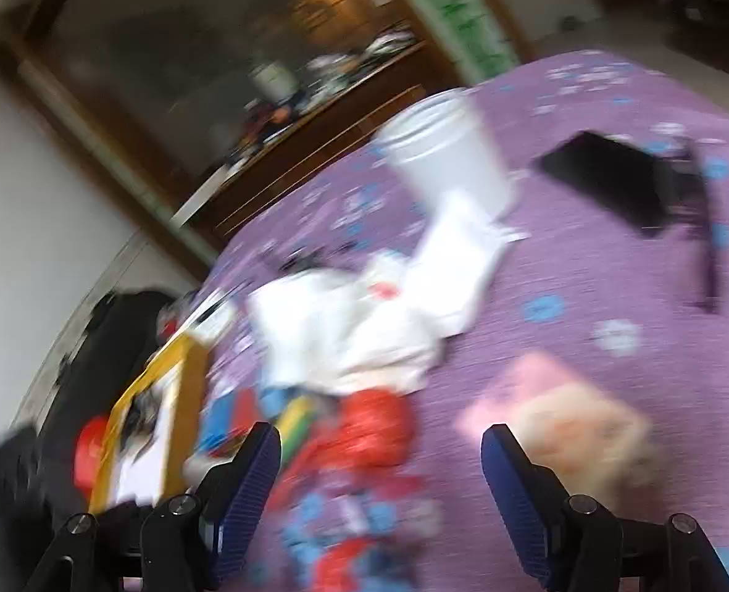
Please identify which of the red plastic bag at pixel [367, 430] and the yellow-rimmed white tray at pixel [182, 399] is nearest the camera.

red plastic bag

Give an estimate of the distance between the white cup at pixel [447, 152] and the yellow-rimmed white tray at pixel [182, 399]. I need it in inches. Round it. Number only.

14

How far is the white cup at pixel [447, 152] from me, looking through this camera (inches)? Round it. Number only.

11

Of the two, the pink packet at pixel [565, 424] and the spot at [373, 375], which one is farther back?

spot at [373, 375]

I need to know if the spot at [351, 44] is closer than 20 inches to the camera. Return a boolean.

false

Give the depth of the spot at [268, 217] relative to the camera. I need it in inches. Round it. Number only.

31

Tell me: the spot at [249, 334] or the spot at [205, 82], which is nearer the camera?

spot at [249, 334]

